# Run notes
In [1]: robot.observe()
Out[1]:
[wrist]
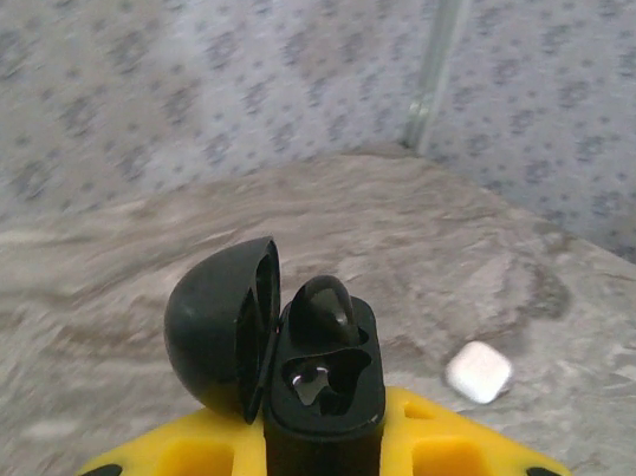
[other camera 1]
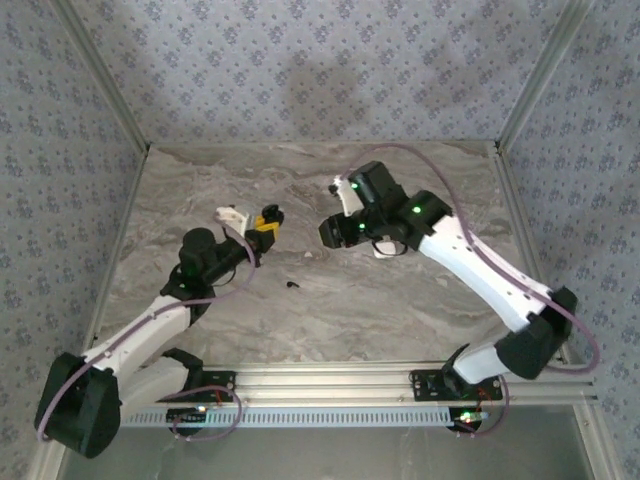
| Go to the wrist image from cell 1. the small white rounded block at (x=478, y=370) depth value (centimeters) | 39 |
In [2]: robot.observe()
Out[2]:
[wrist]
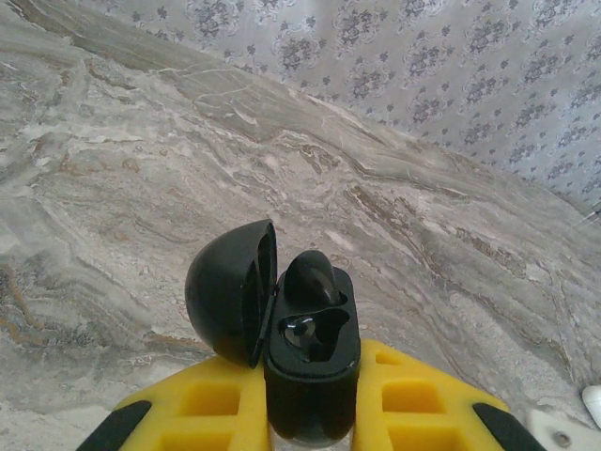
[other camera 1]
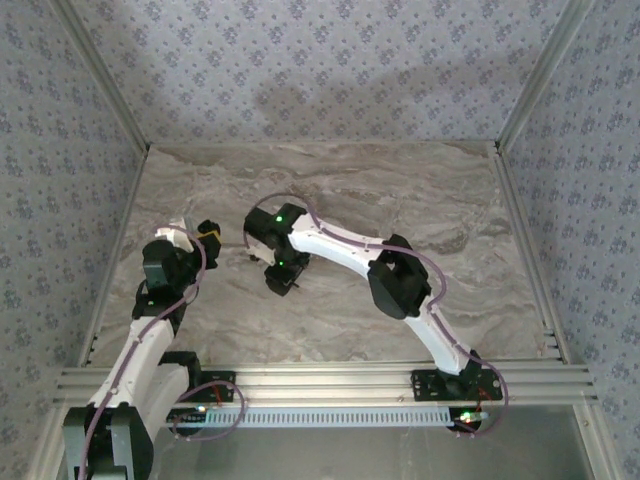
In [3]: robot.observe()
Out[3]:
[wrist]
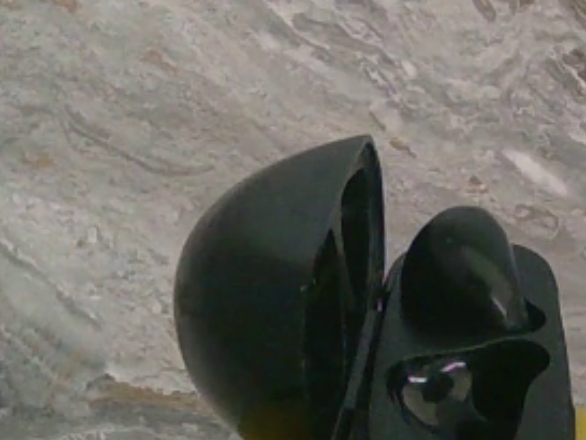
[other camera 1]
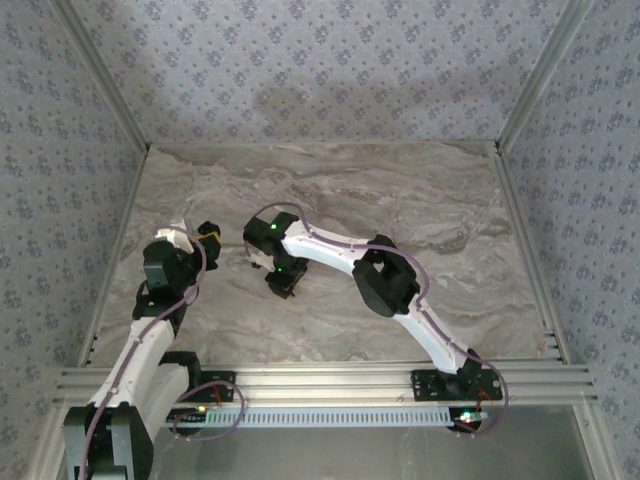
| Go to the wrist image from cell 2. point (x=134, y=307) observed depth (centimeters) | 24 |
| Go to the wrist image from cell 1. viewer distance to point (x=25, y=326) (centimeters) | 37 |
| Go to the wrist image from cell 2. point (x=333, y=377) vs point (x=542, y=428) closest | point (x=333, y=377) |
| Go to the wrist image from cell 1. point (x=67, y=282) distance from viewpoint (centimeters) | 43 |
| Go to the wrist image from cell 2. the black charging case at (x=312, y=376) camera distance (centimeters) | 7 |
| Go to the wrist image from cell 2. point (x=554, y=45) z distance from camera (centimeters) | 53 |
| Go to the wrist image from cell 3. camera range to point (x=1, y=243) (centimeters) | 27 |
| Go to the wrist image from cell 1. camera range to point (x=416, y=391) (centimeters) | 38 |
